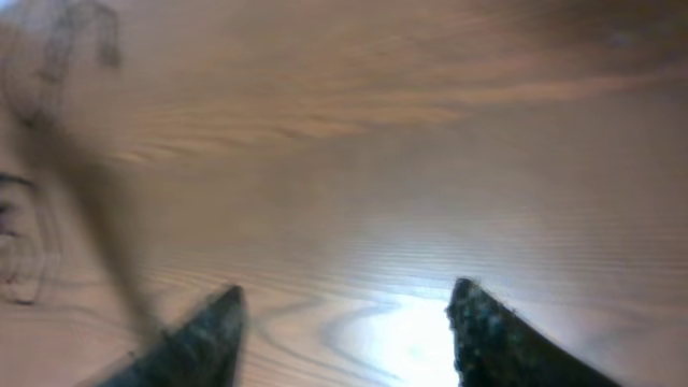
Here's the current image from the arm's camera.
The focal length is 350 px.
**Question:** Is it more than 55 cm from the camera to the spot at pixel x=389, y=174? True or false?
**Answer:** false

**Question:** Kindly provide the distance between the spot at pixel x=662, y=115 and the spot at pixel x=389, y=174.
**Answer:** Somewhere around 21.6 cm.

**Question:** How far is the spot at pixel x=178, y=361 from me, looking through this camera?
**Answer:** I'd say 6.3 cm.

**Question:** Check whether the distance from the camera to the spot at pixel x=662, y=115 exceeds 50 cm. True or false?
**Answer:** false

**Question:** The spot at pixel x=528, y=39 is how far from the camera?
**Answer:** Its depth is about 29.5 cm.

